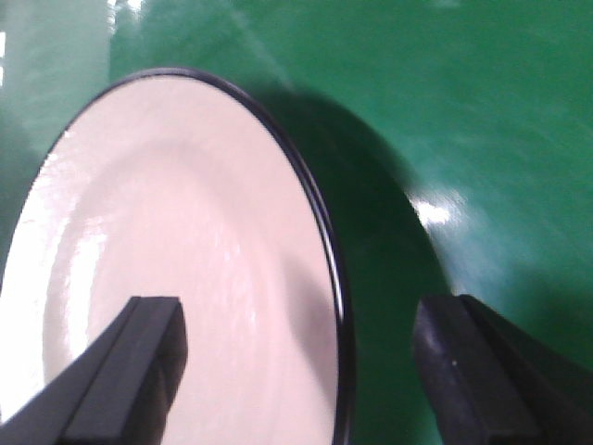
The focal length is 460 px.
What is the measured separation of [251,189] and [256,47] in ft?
0.295

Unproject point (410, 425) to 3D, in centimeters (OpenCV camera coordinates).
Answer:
(3.8, 7.2, 15.4)

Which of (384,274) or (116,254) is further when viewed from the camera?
(116,254)

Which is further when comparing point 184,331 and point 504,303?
point 504,303

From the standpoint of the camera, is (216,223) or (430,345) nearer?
(430,345)

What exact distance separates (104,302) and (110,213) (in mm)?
46

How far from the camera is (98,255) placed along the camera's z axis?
9.64 inches

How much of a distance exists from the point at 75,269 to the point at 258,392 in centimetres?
13.8

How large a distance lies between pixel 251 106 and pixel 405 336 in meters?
0.095

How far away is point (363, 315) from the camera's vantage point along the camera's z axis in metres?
0.169

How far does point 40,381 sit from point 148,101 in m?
0.160

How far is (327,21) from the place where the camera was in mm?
202

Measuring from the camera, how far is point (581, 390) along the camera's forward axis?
0.232 feet

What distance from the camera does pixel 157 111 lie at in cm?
20.3

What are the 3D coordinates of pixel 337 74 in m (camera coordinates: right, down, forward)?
(0.018, -0.058, 0.198)

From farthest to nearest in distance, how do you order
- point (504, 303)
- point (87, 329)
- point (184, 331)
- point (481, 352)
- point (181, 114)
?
1. point (87, 329)
2. point (181, 114)
3. point (504, 303)
4. point (184, 331)
5. point (481, 352)

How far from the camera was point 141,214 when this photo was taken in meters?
0.225

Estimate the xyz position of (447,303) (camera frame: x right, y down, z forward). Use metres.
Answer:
(0.033, 0.021, 0.101)

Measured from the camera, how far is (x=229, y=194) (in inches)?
7.21

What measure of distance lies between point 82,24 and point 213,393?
0.936ft

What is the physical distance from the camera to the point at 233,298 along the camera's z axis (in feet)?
0.614

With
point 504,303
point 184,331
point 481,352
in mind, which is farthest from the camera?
point 504,303

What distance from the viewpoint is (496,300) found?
0.143m
